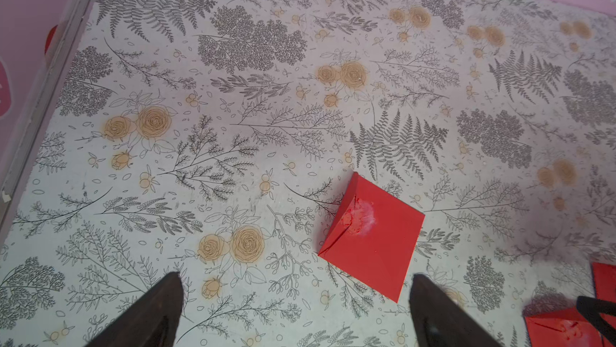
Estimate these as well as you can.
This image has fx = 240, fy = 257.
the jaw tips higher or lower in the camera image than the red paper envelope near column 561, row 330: higher
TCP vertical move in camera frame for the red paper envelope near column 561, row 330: down
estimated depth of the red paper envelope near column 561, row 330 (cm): 28.4
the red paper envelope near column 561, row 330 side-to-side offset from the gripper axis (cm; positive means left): -31.0
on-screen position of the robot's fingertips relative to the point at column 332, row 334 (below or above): above
